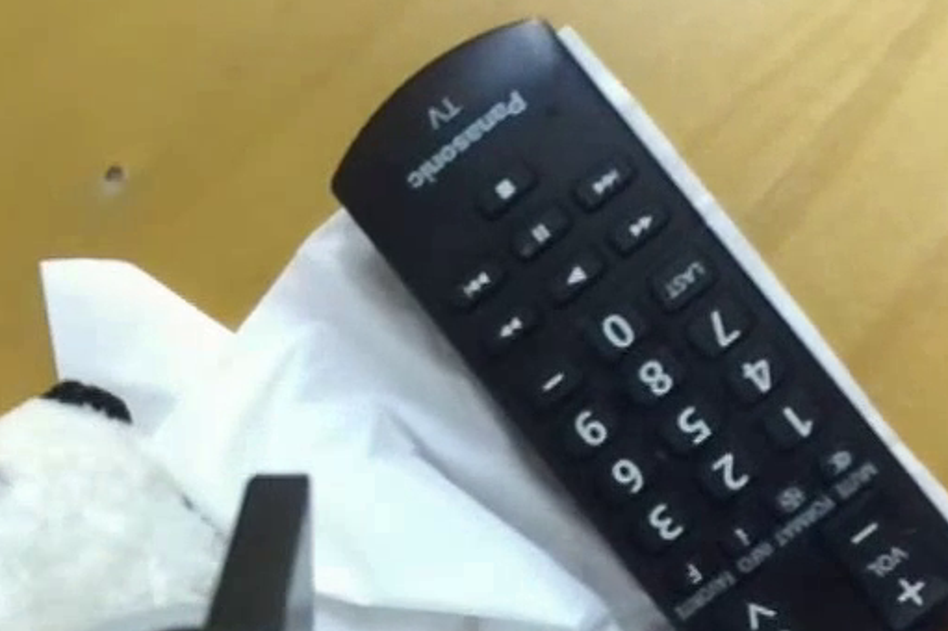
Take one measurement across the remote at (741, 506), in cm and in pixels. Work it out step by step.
Actual size ≈ 5.0 cm
Edges: (643, 585), (869, 405)
Size in pixels = √((869 - 643)² + (585 - 405)²) = 289 px
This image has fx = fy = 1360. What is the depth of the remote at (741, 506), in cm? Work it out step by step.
Distance from the camera = focal length · actual size / size in pixels = 1360 · 5.0 / 289 = 23.5 cm
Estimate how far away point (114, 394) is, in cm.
25.8
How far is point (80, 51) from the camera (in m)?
0.276
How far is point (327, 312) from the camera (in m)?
0.264
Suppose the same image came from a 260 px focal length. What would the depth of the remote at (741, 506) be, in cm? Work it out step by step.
Distance from the camera = focal length · actual size / size in pixels = 260 · 5.0 / 289 = 4.5 cm
